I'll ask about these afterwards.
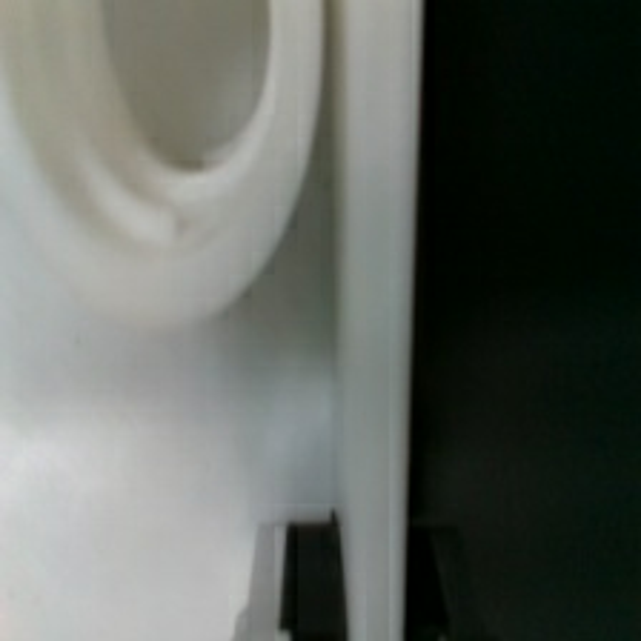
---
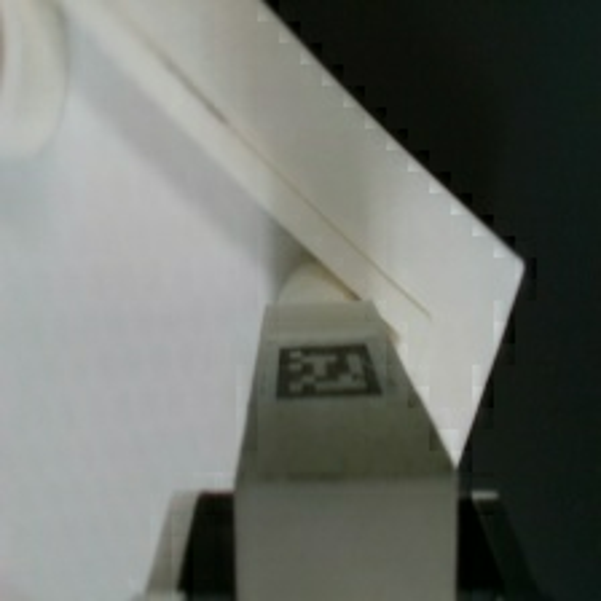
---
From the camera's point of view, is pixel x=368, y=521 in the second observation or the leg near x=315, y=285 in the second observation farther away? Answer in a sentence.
Of the leg near x=315, y=285 in the second observation and pixel x=368, y=521 in the second observation, the one with the larger depth is the leg near x=315, y=285 in the second observation.

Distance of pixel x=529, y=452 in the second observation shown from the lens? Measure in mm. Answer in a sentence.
The range from the camera to pixel x=529, y=452 in the second observation shown is 161 mm.

